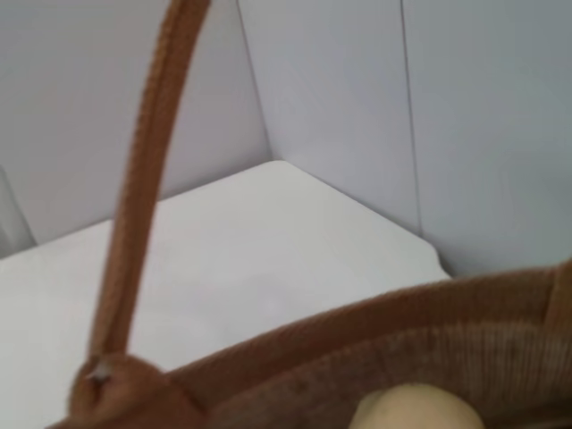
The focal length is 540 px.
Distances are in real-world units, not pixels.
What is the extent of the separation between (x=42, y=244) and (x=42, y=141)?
6.34 inches

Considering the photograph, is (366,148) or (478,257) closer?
(478,257)

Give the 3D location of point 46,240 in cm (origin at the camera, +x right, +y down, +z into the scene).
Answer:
(-37.7, 3.9, 84.0)

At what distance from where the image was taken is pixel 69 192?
2.709ft

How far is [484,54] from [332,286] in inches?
10.61

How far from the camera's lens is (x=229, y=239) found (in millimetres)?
715

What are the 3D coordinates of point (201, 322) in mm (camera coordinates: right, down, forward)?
(-95, 111, 567)

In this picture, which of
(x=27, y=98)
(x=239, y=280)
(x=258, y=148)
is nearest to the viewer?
(x=239, y=280)

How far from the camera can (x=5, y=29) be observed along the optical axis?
718 millimetres

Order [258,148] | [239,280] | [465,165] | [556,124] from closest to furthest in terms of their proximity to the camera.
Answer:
[556,124]
[465,165]
[239,280]
[258,148]

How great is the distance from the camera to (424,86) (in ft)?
1.678

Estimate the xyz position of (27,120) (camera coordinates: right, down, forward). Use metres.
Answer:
(-0.372, -0.134, 0.768)

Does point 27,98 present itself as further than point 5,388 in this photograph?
Yes

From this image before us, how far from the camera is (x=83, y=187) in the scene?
2.728 ft

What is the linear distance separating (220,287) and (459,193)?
0.923 feet

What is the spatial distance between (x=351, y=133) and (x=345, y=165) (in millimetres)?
58

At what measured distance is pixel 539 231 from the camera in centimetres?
44.5

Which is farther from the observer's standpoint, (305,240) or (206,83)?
(206,83)

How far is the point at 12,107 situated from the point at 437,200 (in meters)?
0.587

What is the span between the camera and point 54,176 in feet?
2.657

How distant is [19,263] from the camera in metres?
0.792

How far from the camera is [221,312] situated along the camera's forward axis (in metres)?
0.576

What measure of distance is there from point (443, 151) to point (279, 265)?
0.752ft
